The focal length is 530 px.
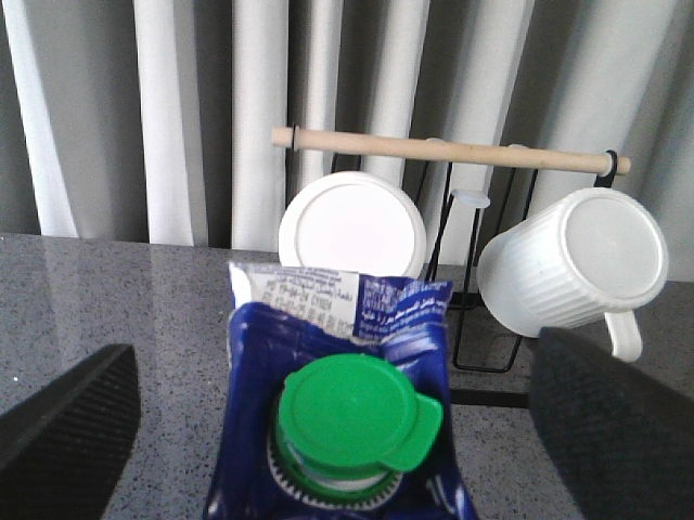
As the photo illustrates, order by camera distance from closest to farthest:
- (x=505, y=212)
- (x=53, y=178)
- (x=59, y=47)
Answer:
(x=59, y=47)
(x=53, y=178)
(x=505, y=212)

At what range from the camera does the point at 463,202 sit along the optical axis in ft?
1.093

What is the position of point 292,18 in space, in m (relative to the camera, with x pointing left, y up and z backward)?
(0.050, 0.195, -0.480)

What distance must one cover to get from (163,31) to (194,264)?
0.715 ft

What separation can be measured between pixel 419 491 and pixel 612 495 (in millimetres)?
48

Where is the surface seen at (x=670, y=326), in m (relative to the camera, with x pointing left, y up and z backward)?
(-0.313, -0.088, -0.519)

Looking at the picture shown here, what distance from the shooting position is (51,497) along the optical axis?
6.8 cm

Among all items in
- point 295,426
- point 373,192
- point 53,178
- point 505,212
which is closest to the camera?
point 295,426

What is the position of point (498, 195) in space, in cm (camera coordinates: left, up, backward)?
(-15.7, 4.2, -55.7)

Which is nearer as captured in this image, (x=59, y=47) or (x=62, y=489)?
(x=62, y=489)

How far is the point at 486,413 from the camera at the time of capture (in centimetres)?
39.2

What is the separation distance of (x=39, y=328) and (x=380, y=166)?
1.031 feet

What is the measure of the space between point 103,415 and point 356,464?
0.160 feet

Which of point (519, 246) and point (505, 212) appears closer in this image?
point (519, 246)

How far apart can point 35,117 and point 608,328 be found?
0.501 metres

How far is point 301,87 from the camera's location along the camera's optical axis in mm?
493

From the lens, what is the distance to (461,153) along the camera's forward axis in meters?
0.372

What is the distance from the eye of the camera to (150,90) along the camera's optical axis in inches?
19.10

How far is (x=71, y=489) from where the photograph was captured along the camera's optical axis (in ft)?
0.237

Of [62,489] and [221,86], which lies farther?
[221,86]

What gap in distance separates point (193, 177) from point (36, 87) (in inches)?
6.01

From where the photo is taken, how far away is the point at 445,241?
0.556 metres

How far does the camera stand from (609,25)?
46.5 centimetres
